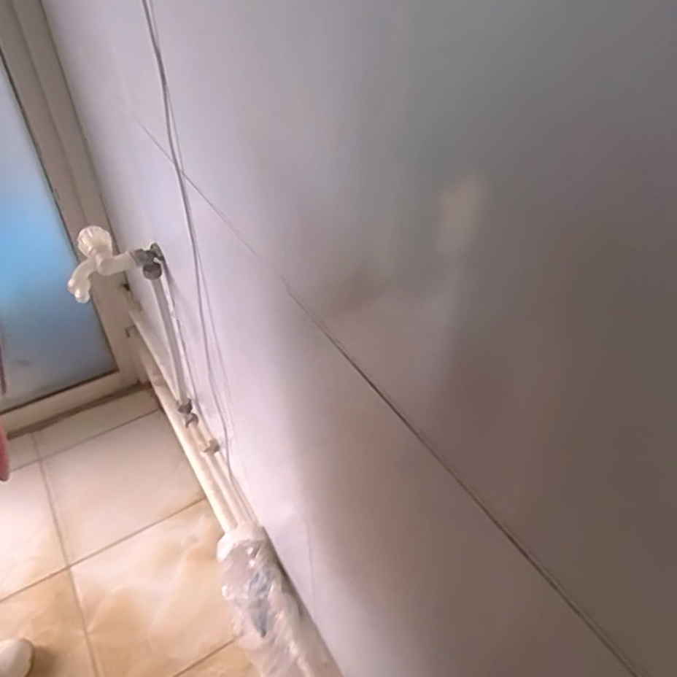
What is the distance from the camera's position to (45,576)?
1.15 m

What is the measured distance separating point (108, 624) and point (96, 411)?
54.8cm

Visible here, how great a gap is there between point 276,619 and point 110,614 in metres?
0.51

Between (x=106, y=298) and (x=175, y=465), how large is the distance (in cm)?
42.7

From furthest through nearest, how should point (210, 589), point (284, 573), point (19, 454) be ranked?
point (19, 454)
point (210, 589)
point (284, 573)

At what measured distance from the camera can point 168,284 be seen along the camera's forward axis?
0.77m

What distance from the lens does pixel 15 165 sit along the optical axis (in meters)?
1.08

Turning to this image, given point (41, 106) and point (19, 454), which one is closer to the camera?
point (41, 106)

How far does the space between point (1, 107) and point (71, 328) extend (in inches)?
20.37

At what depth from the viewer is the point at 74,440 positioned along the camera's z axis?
1.40m

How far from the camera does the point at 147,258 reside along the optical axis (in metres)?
0.77

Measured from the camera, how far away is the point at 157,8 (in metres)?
0.44

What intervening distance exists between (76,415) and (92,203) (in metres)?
0.56

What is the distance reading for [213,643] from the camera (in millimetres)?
1041

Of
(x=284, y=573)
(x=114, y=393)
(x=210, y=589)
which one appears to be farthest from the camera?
(x=114, y=393)

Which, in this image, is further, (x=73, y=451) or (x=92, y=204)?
(x=73, y=451)

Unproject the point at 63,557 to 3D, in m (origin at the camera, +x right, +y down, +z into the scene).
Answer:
(-0.569, 0.453, 1.181)

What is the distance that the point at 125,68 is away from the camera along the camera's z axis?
596 mm

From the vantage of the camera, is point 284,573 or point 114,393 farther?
point 114,393

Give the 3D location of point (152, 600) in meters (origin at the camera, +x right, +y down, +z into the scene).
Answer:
(-0.363, 0.509, 1.112)

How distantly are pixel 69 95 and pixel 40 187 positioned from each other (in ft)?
0.65

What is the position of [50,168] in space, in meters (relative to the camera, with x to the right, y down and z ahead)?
(-0.557, -0.330, 1.105)

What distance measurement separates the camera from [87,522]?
1239 millimetres
